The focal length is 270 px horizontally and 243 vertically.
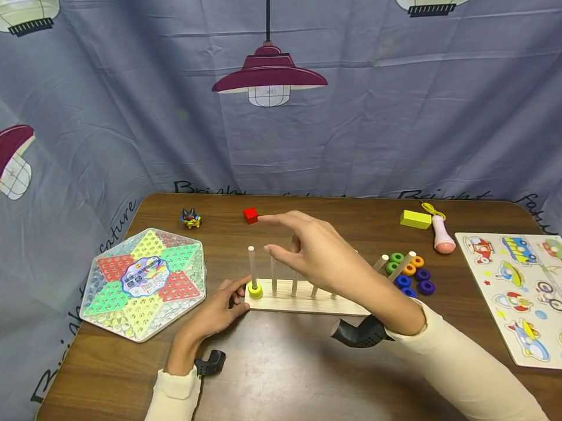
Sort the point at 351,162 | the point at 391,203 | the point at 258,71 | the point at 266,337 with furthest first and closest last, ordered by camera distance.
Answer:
the point at 391,203 → the point at 351,162 → the point at 266,337 → the point at 258,71

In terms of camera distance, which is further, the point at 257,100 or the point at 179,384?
the point at 257,100

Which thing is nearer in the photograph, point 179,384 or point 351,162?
point 179,384

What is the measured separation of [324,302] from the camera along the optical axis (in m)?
0.561

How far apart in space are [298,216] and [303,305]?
11.38 inches

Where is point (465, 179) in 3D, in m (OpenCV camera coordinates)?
(0.457, -0.086, 0.737)

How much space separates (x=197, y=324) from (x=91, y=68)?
1.754 feet

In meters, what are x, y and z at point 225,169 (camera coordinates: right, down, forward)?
(-0.140, -0.117, 0.688)

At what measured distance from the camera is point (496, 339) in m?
0.537

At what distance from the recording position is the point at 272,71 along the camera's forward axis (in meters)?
0.478

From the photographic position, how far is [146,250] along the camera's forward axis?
2.064ft

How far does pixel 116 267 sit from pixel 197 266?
18.8 cm

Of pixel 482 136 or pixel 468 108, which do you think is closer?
pixel 468 108

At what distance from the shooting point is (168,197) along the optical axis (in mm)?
776

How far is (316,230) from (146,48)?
1.434 feet

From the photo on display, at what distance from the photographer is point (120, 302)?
546 mm

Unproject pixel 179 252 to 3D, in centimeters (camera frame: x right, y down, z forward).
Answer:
(-23.8, 11.1, 62.7)

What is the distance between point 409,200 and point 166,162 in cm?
64.9

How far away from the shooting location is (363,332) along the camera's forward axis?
1.096 ft

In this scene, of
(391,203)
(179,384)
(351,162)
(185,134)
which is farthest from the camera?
(391,203)

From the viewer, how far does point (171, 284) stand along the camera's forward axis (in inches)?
22.71

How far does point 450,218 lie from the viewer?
721 mm

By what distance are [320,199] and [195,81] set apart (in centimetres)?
45.7
